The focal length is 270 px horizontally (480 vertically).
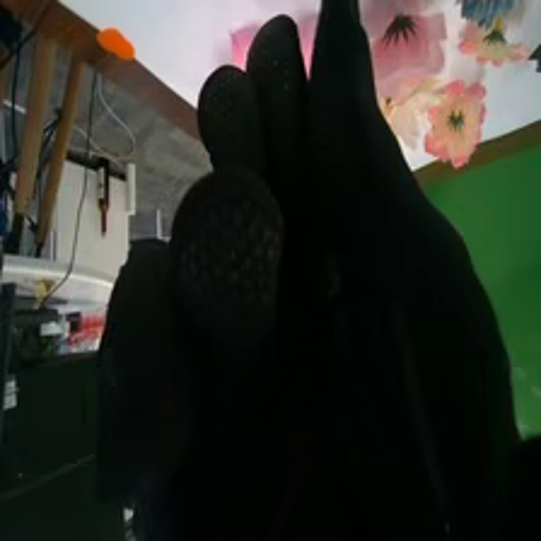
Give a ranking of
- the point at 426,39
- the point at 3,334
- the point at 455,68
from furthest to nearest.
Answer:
the point at 3,334, the point at 455,68, the point at 426,39

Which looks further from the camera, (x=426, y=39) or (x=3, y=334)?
(x=3, y=334)

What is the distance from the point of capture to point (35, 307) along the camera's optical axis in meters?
0.574

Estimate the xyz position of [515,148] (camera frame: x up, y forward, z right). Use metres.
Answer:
(0.082, 0.326, 0.292)

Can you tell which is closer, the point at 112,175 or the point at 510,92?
the point at 510,92

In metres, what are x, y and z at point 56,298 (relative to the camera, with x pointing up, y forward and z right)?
(-0.038, 0.628, -0.502)

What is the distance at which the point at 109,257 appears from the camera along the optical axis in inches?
76.19

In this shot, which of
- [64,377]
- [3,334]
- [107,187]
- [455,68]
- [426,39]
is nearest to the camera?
[426,39]

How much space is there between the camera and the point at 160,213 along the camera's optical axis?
2708mm

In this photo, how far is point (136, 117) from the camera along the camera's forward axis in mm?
1657

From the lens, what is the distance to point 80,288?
621 millimetres

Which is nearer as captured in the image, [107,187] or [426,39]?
[426,39]

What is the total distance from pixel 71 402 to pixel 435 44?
0.844 meters

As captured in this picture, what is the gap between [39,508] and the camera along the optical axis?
61.6 cm

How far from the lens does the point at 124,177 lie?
2.055 meters

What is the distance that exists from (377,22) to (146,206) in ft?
8.801

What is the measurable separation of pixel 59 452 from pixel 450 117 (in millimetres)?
853

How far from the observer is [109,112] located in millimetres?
1603

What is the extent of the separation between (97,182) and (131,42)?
209.9cm

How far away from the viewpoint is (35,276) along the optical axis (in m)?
0.494

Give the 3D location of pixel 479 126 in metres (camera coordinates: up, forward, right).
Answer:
(0.065, 0.221, 0.169)

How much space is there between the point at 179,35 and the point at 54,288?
56.2 cm

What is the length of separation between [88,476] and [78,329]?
1488 millimetres
